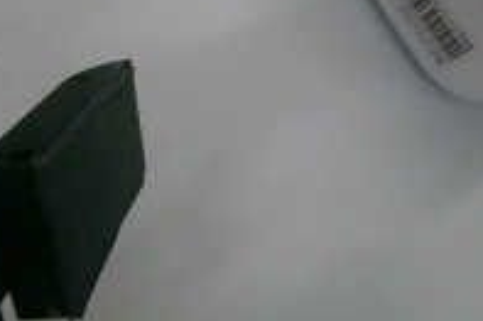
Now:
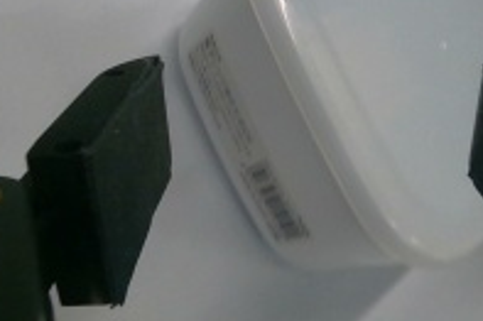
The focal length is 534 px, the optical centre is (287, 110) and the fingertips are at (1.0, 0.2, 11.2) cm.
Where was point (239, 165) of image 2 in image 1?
[399, 0]
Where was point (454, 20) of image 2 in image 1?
out of view
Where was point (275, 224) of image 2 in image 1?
[437, 48]
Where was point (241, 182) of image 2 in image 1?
[400, 16]
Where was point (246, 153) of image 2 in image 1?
out of view
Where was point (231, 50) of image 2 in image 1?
out of view
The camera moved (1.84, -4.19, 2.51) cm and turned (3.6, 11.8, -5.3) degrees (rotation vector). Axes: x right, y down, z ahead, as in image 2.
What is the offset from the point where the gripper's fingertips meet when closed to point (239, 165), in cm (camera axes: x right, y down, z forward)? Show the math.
Same point in image 1: (399, 0)
Lens distortion: small
Without the rotation = (399, 0) rotated by (-3.6, -11.8, 5.3) degrees = (295, 42)
Shift in y = 42 − 165 = -123 px
Pixels from centre = 42 − 110 = -68 px
Depth = (focal length × move down − pixels from centre × move ahead) ÷ shift = (534 × (-4.19) − (-68) × 2.51) ÷ (-123) = (-2237.46 − (-170.68)) ÷ (-123) = -2066.78 ÷ (-123) = 16.8 cm
Right of the camera = (x − centre x) × depth ÷ focal length = (239 − 287) × 16.8 ÷ 534 = -1.5 cm
Down from the camera = (y − centre y) × depth ÷ focal length = (165 − 110) × 16.8 ÷ 534 = 1.7 cm
Offset = (right, down, depth) − fingertips = (-1.5, 1.7, 16.8) − (1.0, 0.2, 11.2) = (-2.5, 1.5, 5.6) cm
Would the fingertips close on that exact spot? no
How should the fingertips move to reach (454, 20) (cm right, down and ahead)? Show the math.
Same point in image 1: out of view, so can't triangulate
Depth by eye ≈ 18.0 cm
Right of the camera = (x − centre x) × depth ÷ focal length = (454 − 287) × 18.0 ÷ 534 = 5.6 cm
Down from the camera = (y − centre y) × depth ÷ focal length = (20 − 110) × 18.0 ÷ 534 = -3.0 cm
Offset = (right, down, depth) − fingertips = (5.6, -3.0, 18.0) − (1.0, 0.2, 11.2) = (4.6, -3.2, 6.8) cm
Would the fingertips close on that exact spot? no
